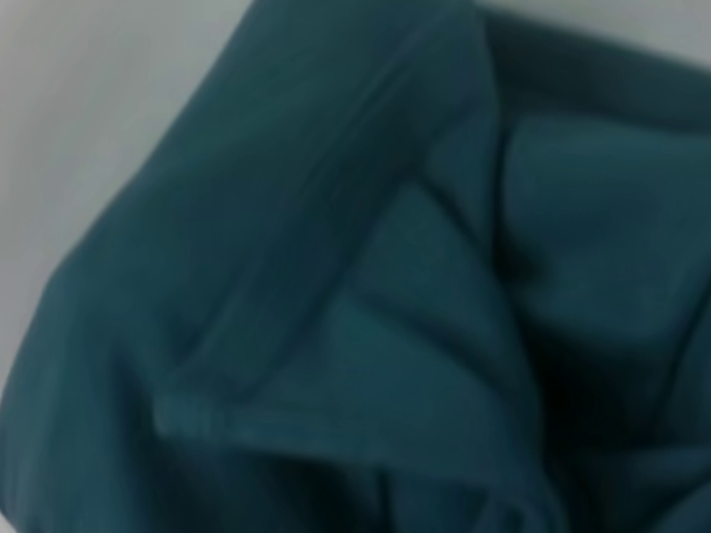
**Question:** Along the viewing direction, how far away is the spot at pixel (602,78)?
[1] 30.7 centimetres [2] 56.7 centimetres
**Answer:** 1

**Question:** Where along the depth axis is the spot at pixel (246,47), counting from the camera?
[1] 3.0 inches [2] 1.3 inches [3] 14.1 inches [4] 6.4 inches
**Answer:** 3

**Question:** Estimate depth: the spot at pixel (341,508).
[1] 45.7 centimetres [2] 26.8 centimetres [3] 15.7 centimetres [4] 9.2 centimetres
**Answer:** 2

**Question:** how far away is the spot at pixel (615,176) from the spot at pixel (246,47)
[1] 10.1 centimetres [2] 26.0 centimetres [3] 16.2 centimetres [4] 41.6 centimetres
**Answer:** 3

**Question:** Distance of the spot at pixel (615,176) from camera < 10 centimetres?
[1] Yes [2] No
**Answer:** 2

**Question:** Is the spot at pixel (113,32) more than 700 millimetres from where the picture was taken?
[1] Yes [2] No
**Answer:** 2

